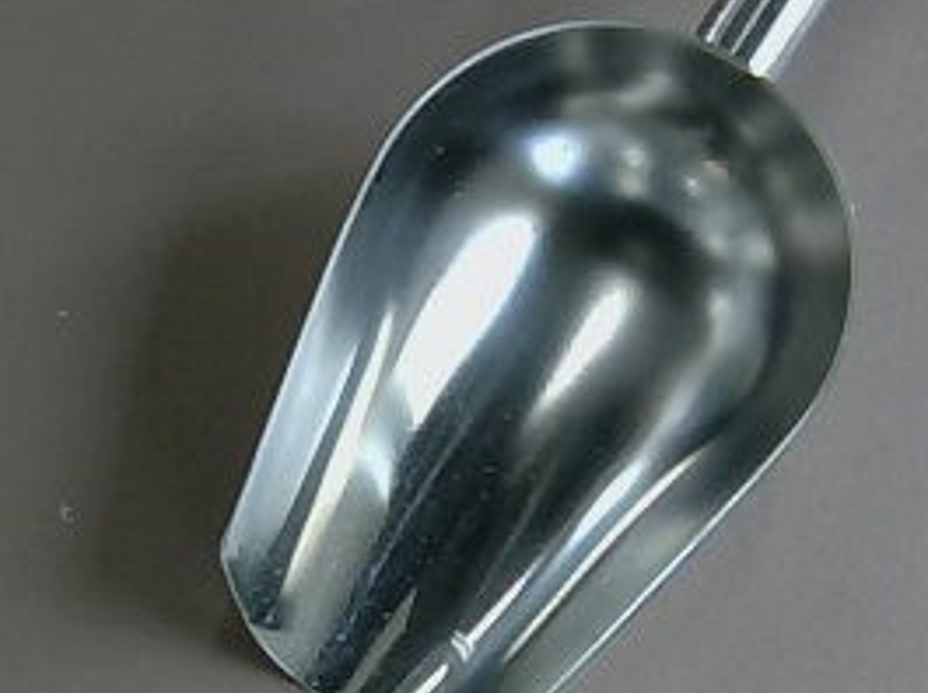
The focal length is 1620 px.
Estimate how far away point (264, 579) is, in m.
0.322
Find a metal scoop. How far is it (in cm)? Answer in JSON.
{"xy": [576, 323], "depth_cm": 33.3}
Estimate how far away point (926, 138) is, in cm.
36.4
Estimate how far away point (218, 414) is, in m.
0.347
